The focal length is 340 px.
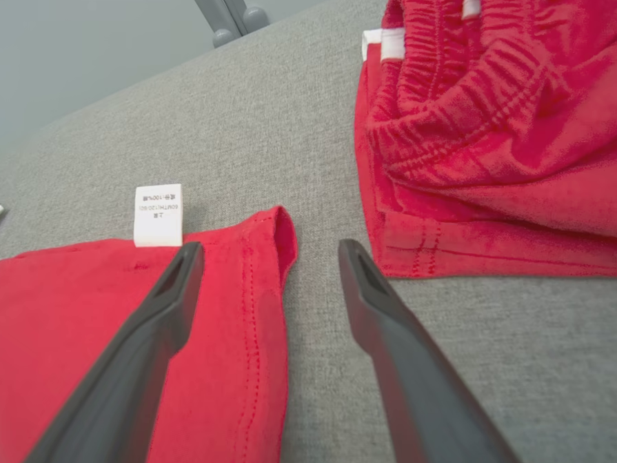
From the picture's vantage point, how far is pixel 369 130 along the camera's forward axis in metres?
0.12

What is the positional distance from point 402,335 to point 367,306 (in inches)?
0.40

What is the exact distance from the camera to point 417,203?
12.3 cm

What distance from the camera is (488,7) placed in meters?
0.13

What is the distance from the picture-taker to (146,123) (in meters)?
0.24

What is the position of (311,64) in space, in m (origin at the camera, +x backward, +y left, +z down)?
(-0.210, -0.002, -0.103)

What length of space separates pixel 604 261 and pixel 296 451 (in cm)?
11.1

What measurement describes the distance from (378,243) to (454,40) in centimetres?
9.1

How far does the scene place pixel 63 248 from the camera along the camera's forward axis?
0.622 ft

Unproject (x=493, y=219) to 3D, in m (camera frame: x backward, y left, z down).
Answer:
(-0.118, -0.059, -0.004)

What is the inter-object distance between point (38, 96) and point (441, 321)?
81.1 centimetres

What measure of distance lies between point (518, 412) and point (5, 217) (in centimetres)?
35.4

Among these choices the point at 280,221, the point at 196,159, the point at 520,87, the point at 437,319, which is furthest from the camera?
the point at 196,159

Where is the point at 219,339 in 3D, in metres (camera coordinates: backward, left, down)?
(-0.138, 0.036, 0.044)

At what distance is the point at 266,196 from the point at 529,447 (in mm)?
130

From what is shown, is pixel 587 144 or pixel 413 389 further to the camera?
pixel 587 144

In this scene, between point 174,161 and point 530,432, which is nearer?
point 530,432

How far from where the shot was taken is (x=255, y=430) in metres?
0.12

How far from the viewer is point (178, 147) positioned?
21.2 centimetres

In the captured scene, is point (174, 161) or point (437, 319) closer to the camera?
point (437, 319)

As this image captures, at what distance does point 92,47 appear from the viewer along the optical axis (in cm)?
53.4

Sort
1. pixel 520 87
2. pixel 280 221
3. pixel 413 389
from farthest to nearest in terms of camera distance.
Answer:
1. pixel 280 221
2. pixel 520 87
3. pixel 413 389

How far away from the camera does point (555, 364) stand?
0.355 ft
